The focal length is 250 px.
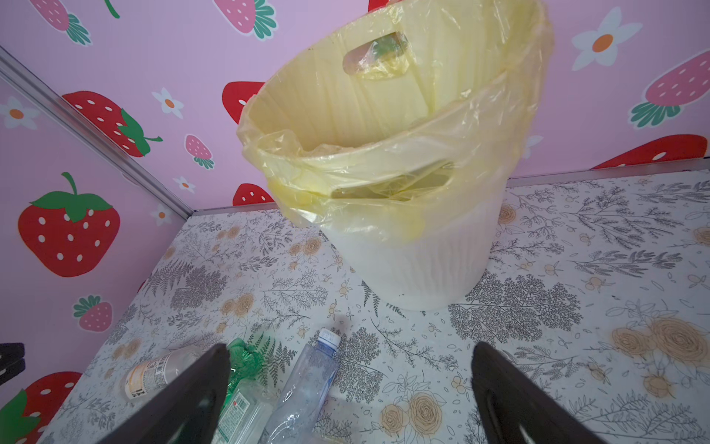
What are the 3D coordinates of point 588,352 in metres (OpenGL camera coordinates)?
(0.271, -0.145, -0.282)

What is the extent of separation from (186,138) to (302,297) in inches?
17.79

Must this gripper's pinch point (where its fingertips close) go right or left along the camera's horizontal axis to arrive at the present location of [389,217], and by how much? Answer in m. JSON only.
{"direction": "right", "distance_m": 0.028}

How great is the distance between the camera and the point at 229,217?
0.703 m

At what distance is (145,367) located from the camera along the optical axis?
1.370ft

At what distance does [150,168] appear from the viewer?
701 millimetres

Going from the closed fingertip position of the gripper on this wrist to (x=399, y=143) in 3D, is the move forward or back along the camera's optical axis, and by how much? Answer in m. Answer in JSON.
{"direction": "forward", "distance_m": 0.047}

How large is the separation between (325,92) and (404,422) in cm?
41.1

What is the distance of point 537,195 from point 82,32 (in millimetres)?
839

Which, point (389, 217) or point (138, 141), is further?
point (138, 141)

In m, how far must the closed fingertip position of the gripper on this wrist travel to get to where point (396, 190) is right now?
0.104

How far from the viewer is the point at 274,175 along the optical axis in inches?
7.67

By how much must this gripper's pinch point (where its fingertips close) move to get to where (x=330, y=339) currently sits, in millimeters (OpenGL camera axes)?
(-29, -114, -261)

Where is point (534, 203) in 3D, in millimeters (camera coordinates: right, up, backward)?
(303, 20, -410)

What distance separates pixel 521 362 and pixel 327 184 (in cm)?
31.4

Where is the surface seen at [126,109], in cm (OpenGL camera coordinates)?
(-50.5, 22.6, -55.8)

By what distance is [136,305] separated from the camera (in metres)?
0.616

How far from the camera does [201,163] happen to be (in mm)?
646

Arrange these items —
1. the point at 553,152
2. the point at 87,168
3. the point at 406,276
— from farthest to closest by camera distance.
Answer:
the point at 87,168 → the point at 553,152 → the point at 406,276

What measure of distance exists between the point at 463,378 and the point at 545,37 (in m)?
0.331

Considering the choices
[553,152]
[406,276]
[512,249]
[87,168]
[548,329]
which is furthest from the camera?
[87,168]

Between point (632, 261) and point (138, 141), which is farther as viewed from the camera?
point (138, 141)

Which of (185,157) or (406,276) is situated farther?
(185,157)

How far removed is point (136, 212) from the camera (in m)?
0.710

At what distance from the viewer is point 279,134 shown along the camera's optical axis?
0.181 m

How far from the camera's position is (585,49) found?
31.5cm

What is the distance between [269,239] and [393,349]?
37.0 cm
